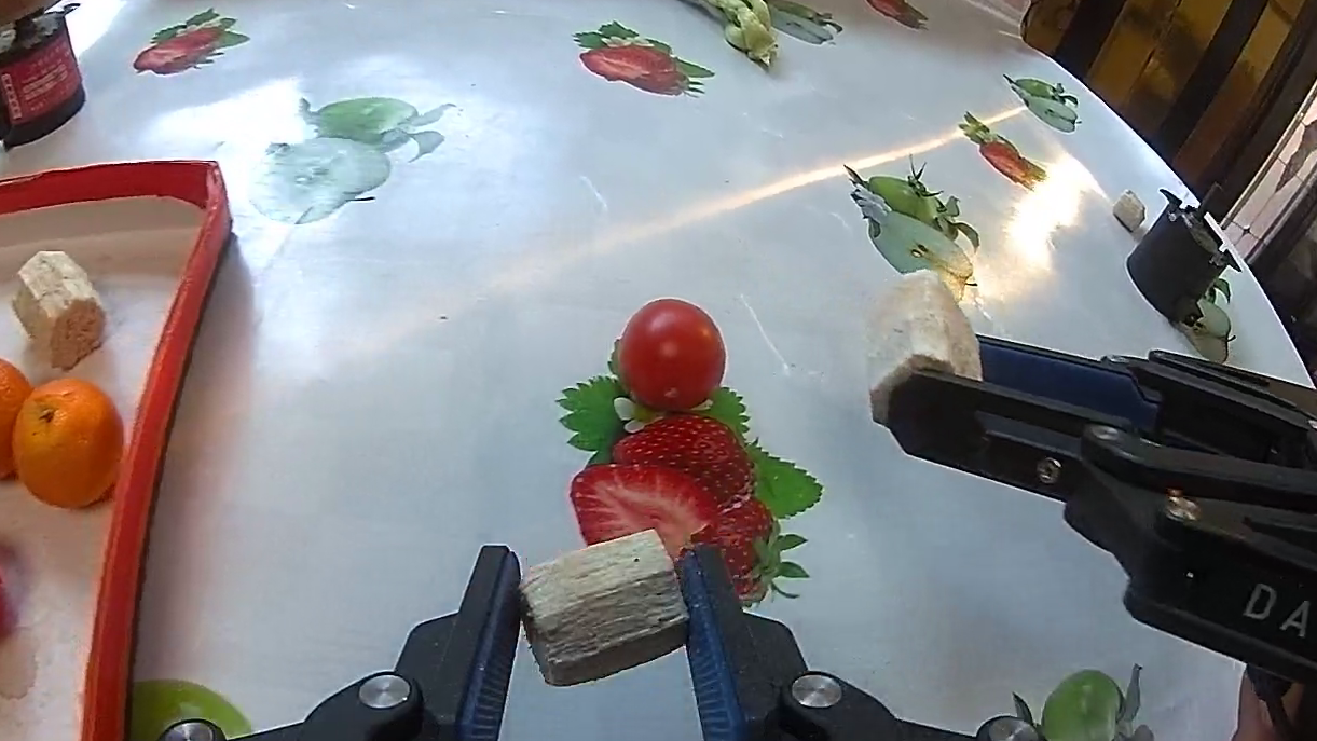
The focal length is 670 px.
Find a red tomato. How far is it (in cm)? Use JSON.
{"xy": [670, 345], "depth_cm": 18.5}
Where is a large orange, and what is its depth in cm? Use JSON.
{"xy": [70, 423], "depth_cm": 13.3}
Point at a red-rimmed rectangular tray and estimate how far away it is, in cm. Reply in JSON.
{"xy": [100, 200], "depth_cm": 19.4}
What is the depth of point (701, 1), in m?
0.413
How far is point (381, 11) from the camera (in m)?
0.341
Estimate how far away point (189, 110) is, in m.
0.261
